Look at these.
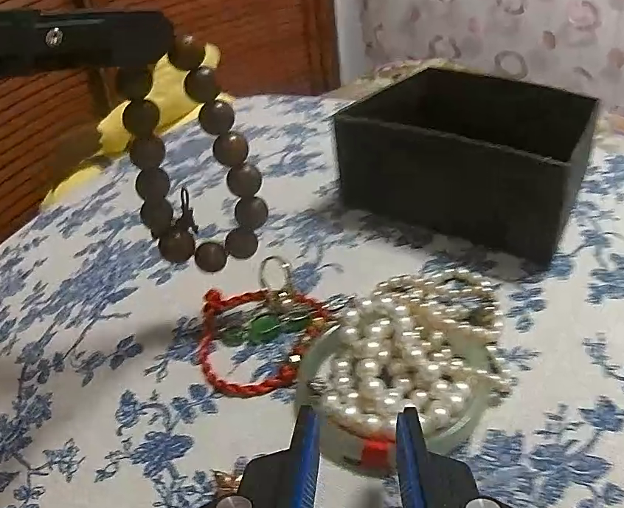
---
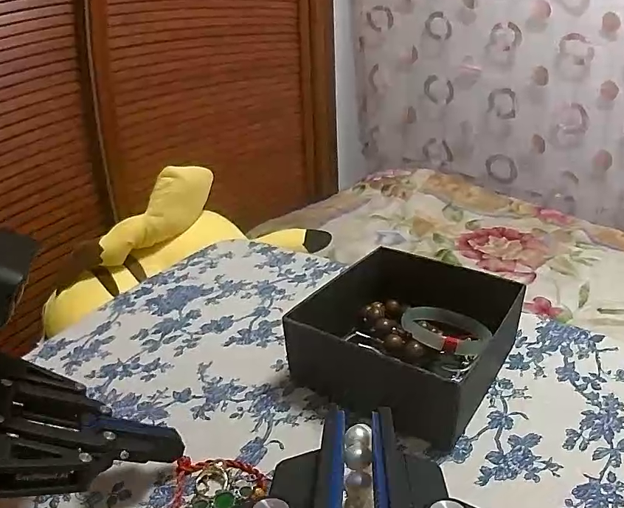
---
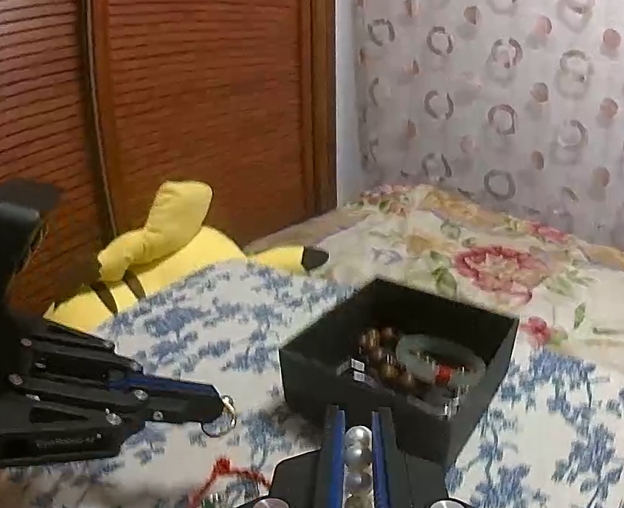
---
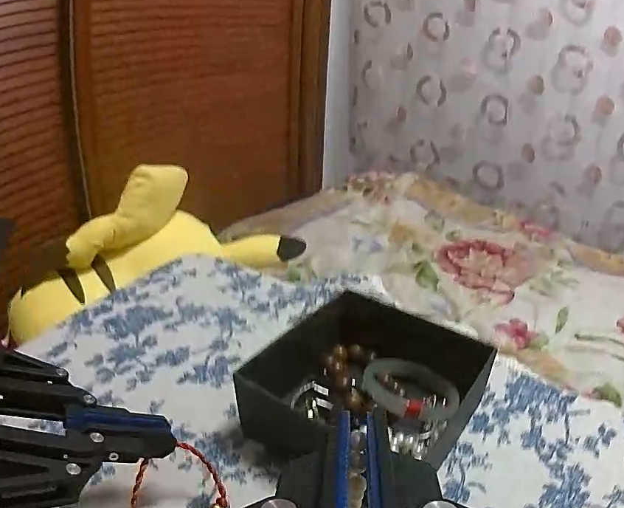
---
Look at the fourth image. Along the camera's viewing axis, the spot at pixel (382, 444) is 98 millimetres out.
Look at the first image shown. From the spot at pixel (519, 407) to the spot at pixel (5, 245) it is 380 millimetres.
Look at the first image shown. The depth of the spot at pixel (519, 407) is 146 millimetres.
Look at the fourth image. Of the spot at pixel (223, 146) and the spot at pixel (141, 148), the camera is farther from the spot at pixel (223, 146).
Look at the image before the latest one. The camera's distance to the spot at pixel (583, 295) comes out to 979 millimetres.
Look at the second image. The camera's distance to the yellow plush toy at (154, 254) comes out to 744 millimetres.
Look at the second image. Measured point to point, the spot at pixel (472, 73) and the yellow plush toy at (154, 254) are 1775 millimetres apart.
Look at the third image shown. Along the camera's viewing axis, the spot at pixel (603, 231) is 1787 millimetres out.
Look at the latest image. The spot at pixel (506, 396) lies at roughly 320 millimetres from the camera.
